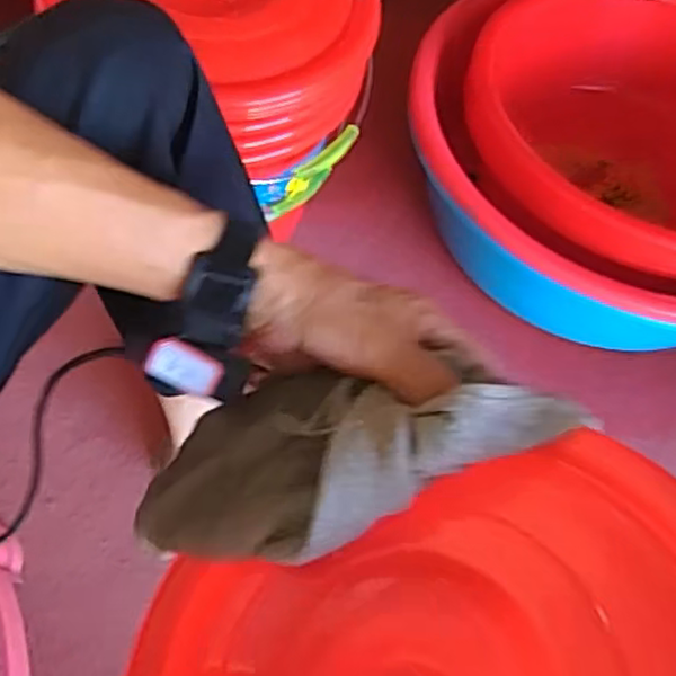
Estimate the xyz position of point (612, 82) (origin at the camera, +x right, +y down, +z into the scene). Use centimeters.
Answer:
(35.9, -34.1, 104.4)

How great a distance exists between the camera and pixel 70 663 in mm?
716

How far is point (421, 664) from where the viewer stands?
0.369m

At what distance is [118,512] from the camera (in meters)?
0.779

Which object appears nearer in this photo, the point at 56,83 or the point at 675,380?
the point at 56,83

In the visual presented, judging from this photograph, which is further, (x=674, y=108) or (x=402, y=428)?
(x=674, y=108)

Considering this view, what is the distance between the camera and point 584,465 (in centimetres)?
39.1

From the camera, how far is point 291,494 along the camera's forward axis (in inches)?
16.44

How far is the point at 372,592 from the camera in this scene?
38.5 centimetres

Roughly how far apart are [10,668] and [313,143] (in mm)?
513

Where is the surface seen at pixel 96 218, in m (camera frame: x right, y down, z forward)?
(-0.120, -0.060, 0.375)

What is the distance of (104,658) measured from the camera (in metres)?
0.719

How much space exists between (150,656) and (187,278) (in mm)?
200

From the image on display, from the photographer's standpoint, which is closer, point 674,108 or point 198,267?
point 198,267

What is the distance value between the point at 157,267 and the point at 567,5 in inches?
31.53

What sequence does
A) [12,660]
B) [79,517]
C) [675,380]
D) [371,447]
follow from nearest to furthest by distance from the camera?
1. [371,447]
2. [12,660]
3. [79,517]
4. [675,380]

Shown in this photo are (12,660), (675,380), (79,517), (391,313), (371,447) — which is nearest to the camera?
(371,447)

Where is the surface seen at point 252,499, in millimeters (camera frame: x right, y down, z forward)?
(-47, 84, 430)

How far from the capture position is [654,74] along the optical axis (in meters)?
1.018

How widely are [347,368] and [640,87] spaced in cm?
80.7

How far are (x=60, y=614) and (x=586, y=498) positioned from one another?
1.769 feet

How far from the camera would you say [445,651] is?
1.210 feet

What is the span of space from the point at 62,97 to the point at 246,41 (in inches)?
10.04
